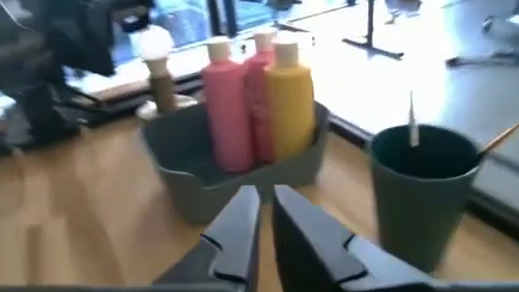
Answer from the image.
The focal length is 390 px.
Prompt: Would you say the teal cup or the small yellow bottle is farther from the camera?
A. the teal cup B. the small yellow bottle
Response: B

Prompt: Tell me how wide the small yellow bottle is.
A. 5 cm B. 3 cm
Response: A

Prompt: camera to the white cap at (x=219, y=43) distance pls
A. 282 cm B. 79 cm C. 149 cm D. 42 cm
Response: D

